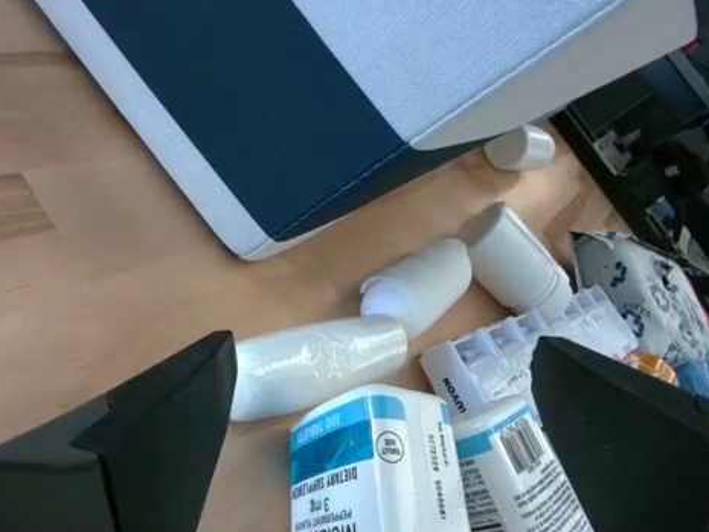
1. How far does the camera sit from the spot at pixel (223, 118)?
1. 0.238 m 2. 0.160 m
2
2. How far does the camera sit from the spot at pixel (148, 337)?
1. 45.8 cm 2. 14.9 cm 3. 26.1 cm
2
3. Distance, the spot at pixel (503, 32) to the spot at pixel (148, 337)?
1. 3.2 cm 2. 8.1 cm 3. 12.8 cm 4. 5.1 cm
3
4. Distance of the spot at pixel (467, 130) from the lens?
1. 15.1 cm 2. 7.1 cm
1
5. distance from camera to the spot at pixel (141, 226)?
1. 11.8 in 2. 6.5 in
2
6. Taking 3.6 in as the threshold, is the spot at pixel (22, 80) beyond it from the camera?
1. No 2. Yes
2
